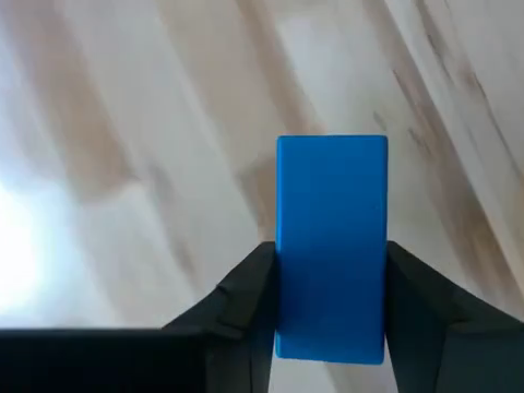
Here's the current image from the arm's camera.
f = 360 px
What width must the gripper clear to close on the blue block at (332,167), in inches? 1.1 inches
How much distance separates the camera from the blue block at (332,167), in inches? 3.6 inches
What size is the blue block at (332,167) along its longest edge, in inches? 2.3 inches
